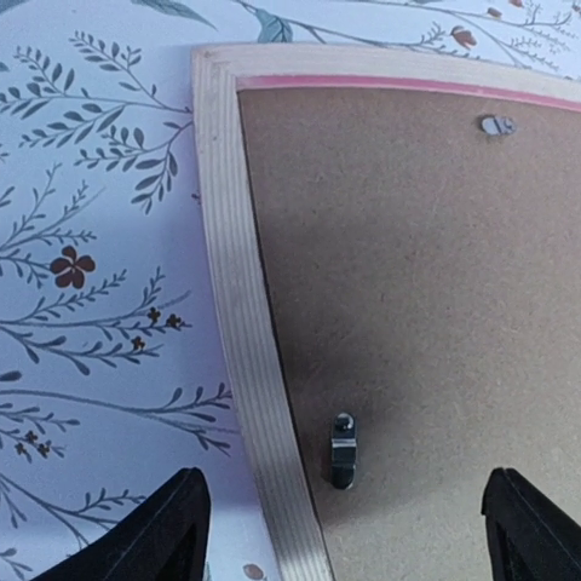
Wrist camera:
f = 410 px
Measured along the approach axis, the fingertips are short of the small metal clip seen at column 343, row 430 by 3.0 centimeters.
